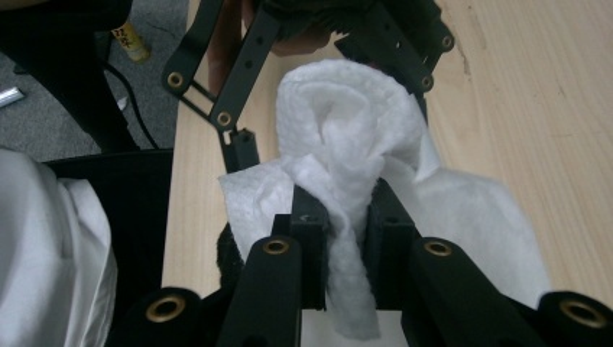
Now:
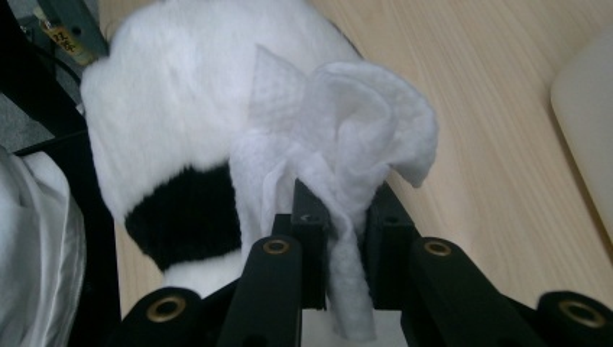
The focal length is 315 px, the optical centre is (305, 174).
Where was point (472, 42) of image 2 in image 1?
[575, 189]
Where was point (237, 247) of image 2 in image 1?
out of view
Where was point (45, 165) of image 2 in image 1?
[91, 206]
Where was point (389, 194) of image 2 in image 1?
on the gripper
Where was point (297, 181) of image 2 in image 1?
moved
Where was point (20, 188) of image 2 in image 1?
[64, 233]
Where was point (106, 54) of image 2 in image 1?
moved
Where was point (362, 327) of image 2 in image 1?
moved
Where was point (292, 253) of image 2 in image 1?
on the gripper
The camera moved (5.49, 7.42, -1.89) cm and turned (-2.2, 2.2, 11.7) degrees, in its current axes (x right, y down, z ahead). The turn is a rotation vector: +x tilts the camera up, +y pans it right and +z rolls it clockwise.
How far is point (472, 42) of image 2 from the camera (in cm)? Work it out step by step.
Match in image 1: (575, 189)
Lens distortion: small
Corrected for the turn = (575, 189) rotated by (2.2, -2.2, -11.7) degrees = (552, 124)
Shift in y = 124 − 42 = 82 px
Pixels from centre = 124 − 174 = -50 px
Depth = (focal length × move down − pixels from centre × move ahead) ÷ shift = (315 × 7.42 − (-50) × (-1.89)) ÷ 82 = (2337.3 − 94.5) ÷ 82 = 2242.8 ÷ 82 = 27.4 cm
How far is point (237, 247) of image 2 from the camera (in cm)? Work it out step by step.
Match in image 1: out of view, so can't triangulate
Estimated depth ≈ 12.3 cm
